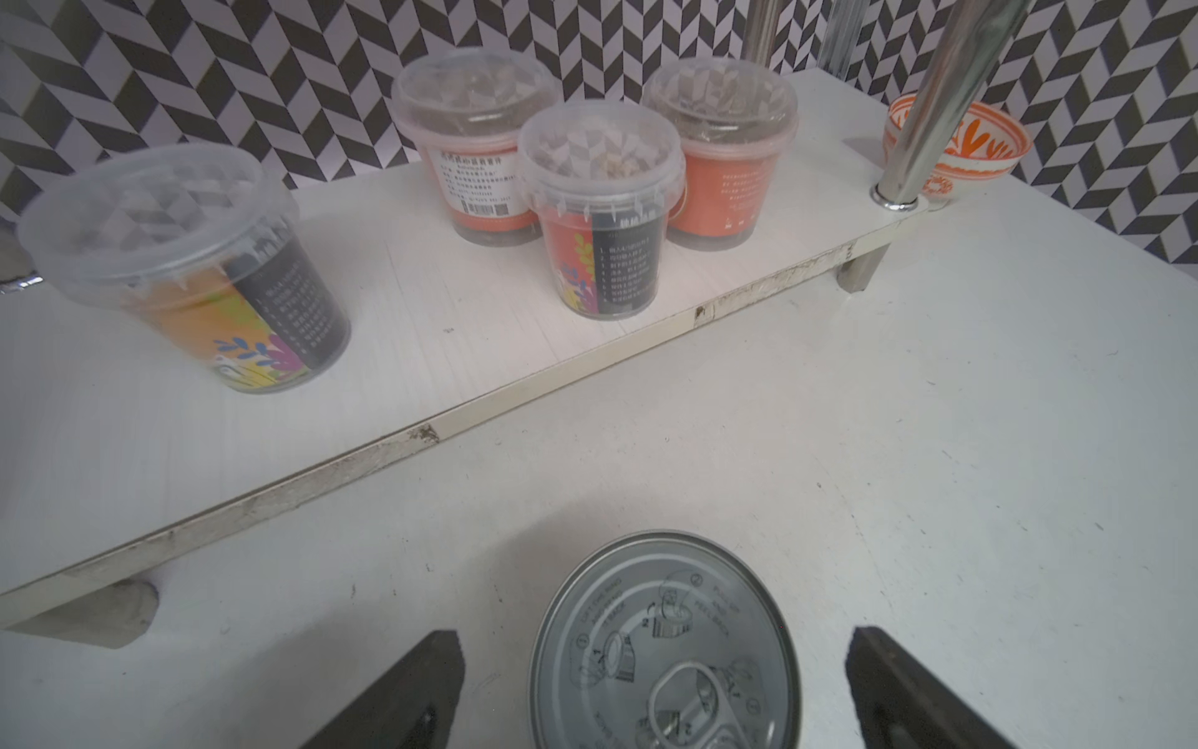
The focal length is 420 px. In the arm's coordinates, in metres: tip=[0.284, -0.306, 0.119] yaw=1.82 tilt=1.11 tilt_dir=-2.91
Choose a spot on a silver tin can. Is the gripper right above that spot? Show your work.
Silver tin can: pixel (664, 622)
Going straight down, the gripper lands at: (629, 653)
Gap right in the image ~ 0.010 m
Gap up in the image ~ 0.007 m
Image right, in the arm's axes = (cos(yaw), sin(yaw)) = (cos(1.82), sin(1.82)) = (-0.247, 0.969)
Image up, in the arm's axes = (-sin(yaw), cos(yaw)) = (-0.969, -0.247)
Move = gap right * image right + gap up * image up = 0.010 * (-0.247, 0.969) + 0.007 * (-0.969, -0.247) = (-0.009, 0.008) m
New position = tip + move = (0.284, -0.306) + (-0.009, 0.008) = (0.275, -0.298) m
Distance to move = sqrt((-0.009)**2 + 0.008**2) = 0.012 m
Lined up (within 0.02 m)? 0.012 < 0.02, so yes
